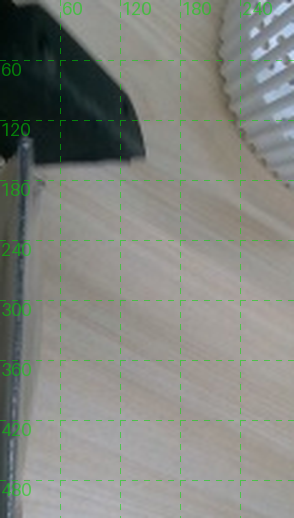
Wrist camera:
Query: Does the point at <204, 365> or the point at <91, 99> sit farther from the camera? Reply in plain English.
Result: When the point at <204, 365> and the point at <91, 99> are compared by camera distance, the farther is the point at <204, 365>.
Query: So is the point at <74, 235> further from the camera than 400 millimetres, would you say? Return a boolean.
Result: false
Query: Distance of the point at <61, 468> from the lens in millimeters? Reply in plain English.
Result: The point at <61, 468> is at a depth of 214 millimetres.
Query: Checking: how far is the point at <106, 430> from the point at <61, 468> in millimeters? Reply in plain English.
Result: As the crow flies, the point at <106, 430> to the point at <61, 468> is 24 millimetres.
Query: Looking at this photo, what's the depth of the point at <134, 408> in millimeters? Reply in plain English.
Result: In camera coordinates, the point at <134, 408> has a depth of 226 millimetres.
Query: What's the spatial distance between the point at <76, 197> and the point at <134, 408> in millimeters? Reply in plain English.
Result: Measured point to point, the point at <76, 197> and the point at <134, 408> are 90 millimetres apart.
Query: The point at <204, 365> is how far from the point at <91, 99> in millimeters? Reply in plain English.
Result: The real-world distance between the point at <91, 99> and the point at <204, 365> is approximately 174 millimetres.
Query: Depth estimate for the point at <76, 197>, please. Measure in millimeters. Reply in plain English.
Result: The distance from the camera to the point at <76, 197> is 219 millimetres.
